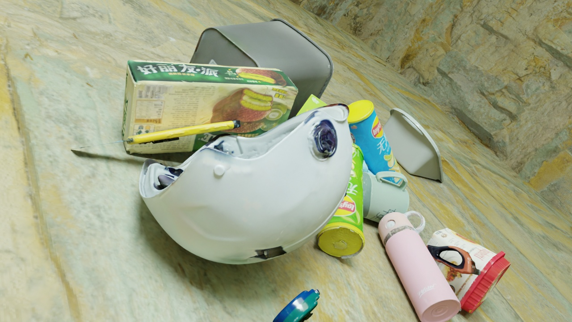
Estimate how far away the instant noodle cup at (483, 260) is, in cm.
74.9
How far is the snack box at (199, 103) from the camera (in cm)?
59.8
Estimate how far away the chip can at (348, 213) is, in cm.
69.1
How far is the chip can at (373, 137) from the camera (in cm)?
90.1
